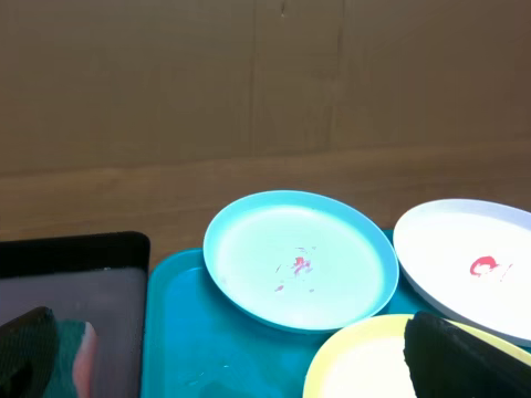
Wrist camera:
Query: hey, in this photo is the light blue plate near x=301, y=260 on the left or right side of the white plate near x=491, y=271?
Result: left
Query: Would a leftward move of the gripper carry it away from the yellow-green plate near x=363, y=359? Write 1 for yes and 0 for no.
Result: 1
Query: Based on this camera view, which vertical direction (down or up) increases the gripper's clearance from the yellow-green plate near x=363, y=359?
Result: up
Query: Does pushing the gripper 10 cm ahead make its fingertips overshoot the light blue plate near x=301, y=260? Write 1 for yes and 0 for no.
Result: 0
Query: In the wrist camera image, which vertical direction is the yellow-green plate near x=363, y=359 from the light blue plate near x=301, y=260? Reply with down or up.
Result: down
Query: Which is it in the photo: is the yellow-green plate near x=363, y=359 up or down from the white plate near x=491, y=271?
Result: down
